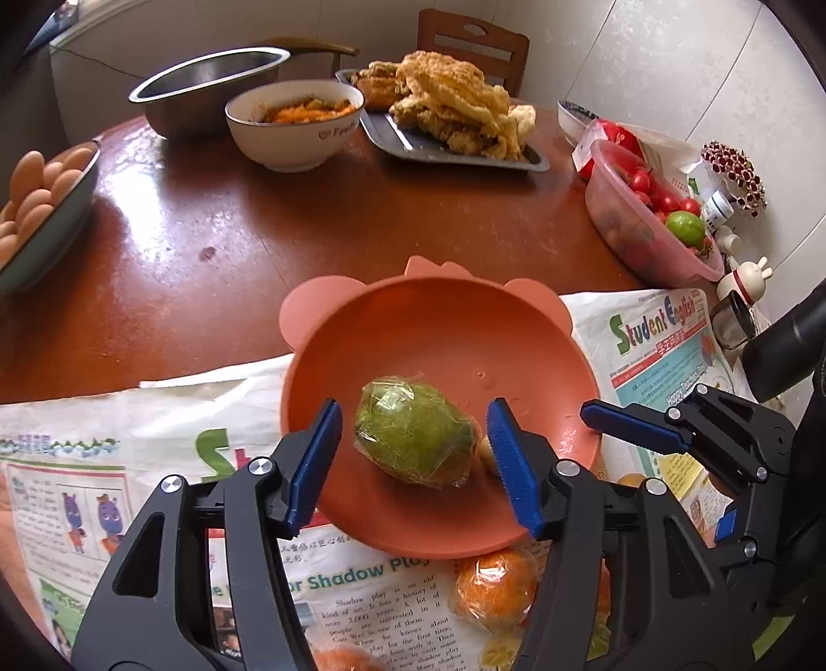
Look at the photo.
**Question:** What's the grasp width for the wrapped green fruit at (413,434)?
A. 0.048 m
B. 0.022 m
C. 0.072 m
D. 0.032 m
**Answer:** A.

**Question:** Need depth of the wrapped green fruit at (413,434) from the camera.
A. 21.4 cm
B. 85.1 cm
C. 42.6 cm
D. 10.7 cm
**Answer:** D.

